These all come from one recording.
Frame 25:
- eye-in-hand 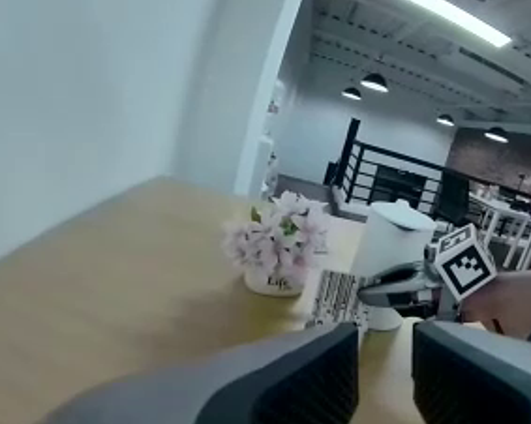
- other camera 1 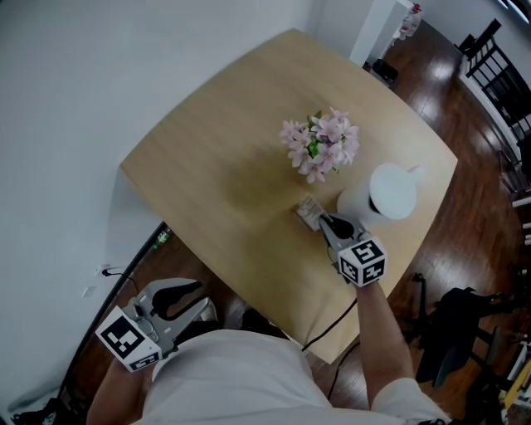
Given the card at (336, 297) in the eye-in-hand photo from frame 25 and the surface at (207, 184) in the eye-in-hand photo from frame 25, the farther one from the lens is the surface at (207, 184) in the eye-in-hand photo from frame 25.
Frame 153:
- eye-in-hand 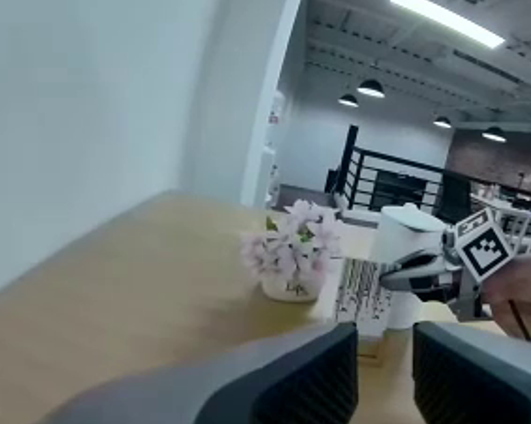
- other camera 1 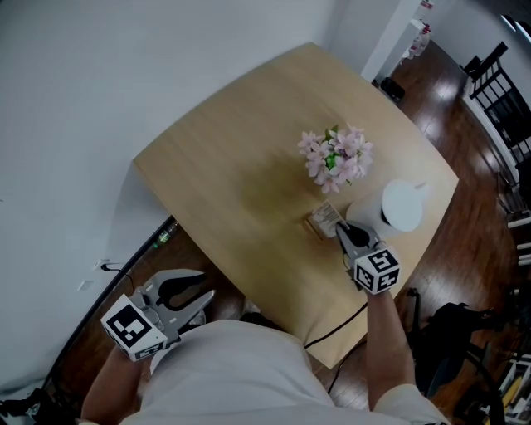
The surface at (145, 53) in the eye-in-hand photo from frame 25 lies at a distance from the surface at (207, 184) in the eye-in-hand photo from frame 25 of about 0.69 m.
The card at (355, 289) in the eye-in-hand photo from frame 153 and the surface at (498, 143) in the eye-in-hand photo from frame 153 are 4.30 m apart.
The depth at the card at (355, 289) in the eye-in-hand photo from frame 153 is 0.43 m.
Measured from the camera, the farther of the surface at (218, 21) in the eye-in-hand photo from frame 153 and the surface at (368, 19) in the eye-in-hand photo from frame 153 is the surface at (368, 19) in the eye-in-hand photo from frame 153.
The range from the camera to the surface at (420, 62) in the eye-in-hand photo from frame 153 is 3.35 m.
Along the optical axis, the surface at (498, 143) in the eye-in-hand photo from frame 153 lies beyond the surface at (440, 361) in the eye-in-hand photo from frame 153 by 3.02 m.
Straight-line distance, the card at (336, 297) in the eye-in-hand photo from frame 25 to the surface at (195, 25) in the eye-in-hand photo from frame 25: 1.02 m.
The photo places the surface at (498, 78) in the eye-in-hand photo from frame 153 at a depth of 2.72 m.
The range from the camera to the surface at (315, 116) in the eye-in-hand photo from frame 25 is 4.05 m.
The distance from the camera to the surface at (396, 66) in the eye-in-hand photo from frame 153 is 3.48 m.
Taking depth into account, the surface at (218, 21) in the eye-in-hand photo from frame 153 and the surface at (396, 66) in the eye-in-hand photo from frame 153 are 3.42 m apart.
